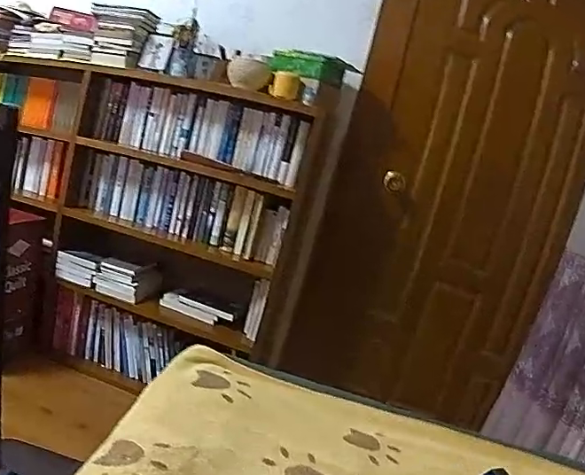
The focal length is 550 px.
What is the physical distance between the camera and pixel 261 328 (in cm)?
176.9

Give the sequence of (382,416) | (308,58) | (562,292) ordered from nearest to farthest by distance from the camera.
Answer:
(382,416) < (562,292) < (308,58)

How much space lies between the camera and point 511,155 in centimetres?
172.2

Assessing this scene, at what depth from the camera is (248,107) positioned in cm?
170.8

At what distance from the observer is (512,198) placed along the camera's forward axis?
1738mm

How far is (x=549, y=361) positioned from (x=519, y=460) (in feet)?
3.344

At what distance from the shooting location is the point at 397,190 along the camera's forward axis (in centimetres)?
181.3

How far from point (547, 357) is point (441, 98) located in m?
0.888

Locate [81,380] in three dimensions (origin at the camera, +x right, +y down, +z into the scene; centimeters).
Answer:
(-76.2, 50.3, 181.6)

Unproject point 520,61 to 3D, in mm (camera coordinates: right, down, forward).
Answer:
(771, -615, 1675)

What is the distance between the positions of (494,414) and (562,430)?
304 millimetres

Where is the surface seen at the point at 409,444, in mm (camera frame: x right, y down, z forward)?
(130, 220, 553)

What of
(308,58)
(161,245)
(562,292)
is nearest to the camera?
(562,292)

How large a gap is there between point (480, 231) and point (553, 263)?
0.919 feet

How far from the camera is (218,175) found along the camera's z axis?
1710 mm

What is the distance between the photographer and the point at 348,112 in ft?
5.924

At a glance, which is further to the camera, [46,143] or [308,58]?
[46,143]

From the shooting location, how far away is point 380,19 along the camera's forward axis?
174.3 cm

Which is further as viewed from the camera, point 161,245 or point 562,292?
point 161,245

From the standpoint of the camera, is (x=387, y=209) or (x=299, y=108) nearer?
(x=299, y=108)

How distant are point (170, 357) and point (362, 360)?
68.4cm

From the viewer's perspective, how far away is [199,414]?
47.5 centimetres

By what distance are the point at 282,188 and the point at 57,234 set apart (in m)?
0.835
